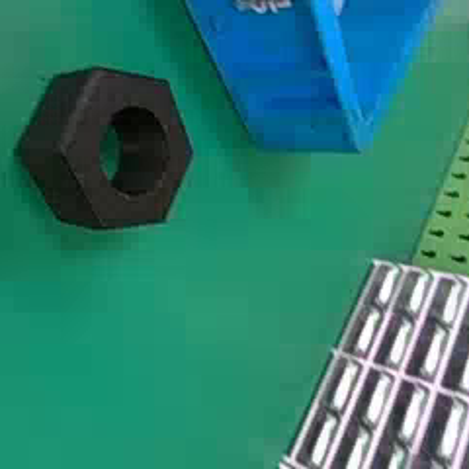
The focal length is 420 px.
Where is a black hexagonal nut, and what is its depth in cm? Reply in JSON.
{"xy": [96, 98], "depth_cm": 21.3}
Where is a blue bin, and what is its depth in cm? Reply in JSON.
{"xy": [313, 63], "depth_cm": 29.4}
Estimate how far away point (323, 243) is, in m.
0.53
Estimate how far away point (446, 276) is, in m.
0.59
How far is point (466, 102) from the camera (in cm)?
88.3
